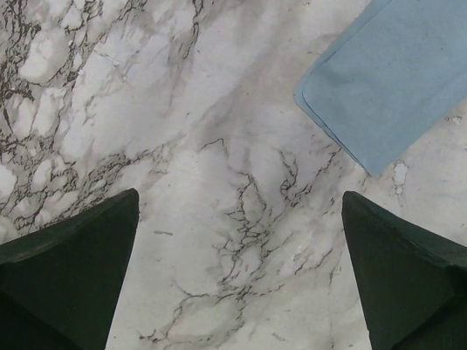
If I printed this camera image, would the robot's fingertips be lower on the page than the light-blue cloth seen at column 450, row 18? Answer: Yes
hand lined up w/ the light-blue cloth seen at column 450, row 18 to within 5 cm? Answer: No
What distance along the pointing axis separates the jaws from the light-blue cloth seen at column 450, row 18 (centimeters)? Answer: 8.5 cm
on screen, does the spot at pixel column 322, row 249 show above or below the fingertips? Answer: Below
